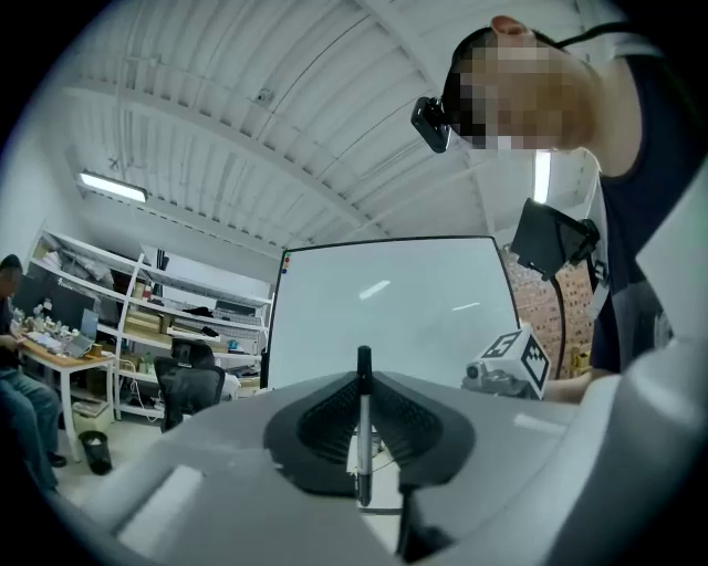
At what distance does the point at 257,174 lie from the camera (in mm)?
1440

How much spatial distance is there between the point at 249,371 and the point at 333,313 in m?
2.195

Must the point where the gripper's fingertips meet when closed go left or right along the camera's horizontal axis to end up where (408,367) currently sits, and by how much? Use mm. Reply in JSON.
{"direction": "right", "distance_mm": 188}

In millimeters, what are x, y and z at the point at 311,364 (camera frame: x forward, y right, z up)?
(669, -204, -330)

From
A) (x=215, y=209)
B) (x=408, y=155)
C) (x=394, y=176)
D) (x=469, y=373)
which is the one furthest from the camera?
(x=215, y=209)

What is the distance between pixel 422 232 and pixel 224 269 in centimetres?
348.8

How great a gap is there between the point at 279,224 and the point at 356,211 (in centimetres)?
116.5

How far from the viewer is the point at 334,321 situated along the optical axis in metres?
0.719

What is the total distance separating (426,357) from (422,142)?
176.5cm

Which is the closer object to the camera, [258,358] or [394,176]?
[394,176]

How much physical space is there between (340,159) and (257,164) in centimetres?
79.1

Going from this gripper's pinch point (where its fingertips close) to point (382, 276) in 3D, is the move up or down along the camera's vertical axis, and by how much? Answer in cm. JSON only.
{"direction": "up", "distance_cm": 10.4}

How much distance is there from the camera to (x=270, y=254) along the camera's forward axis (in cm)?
266.6

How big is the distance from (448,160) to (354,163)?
963mm

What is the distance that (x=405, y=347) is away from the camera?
2.078ft

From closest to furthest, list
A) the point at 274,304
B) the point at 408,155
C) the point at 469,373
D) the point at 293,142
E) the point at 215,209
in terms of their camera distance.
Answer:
the point at 469,373, the point at 274,304, the point at 293,142, the point at 408,155, the point at 215,209

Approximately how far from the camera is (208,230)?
1927mm

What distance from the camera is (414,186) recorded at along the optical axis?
1689mm

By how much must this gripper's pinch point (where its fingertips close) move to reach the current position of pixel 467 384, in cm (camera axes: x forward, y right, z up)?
(6.8, 13.4, -7.2)

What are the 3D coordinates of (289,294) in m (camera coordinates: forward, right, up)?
(0.802, -0.349, -0.034)

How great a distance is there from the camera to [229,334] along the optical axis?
2302mm

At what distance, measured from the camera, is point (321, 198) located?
1666 millimetres

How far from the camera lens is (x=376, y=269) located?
2.528 ft

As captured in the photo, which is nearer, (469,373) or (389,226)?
(469,373)

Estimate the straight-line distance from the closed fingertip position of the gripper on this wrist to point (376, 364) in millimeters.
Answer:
581

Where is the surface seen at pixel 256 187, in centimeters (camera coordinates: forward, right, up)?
(159.7, -119.8, 117.9)

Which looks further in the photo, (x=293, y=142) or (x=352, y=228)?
(x=352, y=228)
